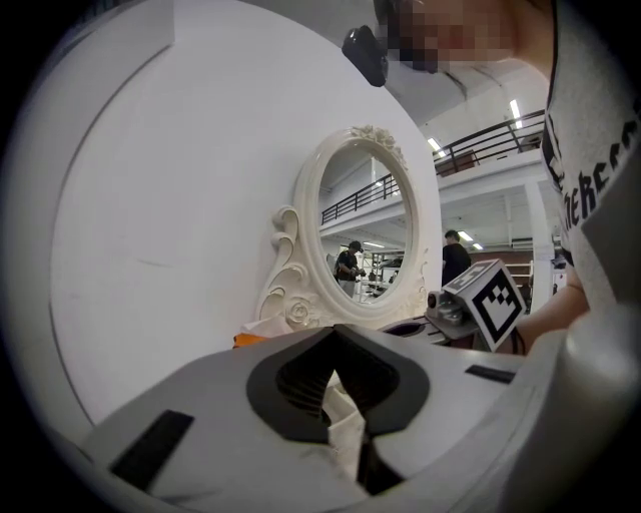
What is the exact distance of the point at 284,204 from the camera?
34.6 centimetres

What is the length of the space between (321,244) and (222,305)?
0.263 m

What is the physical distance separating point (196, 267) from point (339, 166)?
1.470 ft

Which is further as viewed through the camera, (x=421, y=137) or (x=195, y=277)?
(x=421, y=137)

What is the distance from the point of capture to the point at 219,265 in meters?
0.283

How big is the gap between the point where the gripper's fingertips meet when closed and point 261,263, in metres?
0.267

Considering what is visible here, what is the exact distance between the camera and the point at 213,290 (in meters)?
0.275

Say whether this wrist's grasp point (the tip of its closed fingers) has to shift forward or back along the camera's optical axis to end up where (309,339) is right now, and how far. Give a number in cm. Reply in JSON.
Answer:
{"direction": "back", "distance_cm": 2.4}

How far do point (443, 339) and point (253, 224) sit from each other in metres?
0.373

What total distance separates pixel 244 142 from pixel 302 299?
0.409 meters

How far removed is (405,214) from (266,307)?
62.6cm

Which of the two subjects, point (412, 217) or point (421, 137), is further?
point (421, 137)

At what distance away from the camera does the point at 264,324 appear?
0.249 meters

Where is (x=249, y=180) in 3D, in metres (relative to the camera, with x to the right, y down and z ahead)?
(-0.180, -0.173, 0.308)

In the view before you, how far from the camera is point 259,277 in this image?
32.1 centimetres

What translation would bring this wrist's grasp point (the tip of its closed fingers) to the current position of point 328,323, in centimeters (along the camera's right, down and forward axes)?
(-0.7, 12.1, 25.7)

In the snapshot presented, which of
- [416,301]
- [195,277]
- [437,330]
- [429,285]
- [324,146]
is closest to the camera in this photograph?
[437,330]

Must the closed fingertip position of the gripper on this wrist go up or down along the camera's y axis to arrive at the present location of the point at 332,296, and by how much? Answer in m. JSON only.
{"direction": "down", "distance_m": 0.050}

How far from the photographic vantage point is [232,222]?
295 mm

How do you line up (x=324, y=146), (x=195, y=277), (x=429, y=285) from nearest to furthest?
(x=195, y=277), (x=324, y=146), (x=429, y=285)

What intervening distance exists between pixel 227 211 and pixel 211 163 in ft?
0.411

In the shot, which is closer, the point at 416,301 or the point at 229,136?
the point at 229,136

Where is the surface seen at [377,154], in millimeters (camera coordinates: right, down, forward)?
(184, -375, 489)

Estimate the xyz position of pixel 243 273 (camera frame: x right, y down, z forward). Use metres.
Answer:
(-0.184, 0.040, 0.306)

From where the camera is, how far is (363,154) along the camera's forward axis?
45.8cm

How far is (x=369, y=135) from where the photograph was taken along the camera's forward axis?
42.8 centimetres

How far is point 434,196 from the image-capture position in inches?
29.54
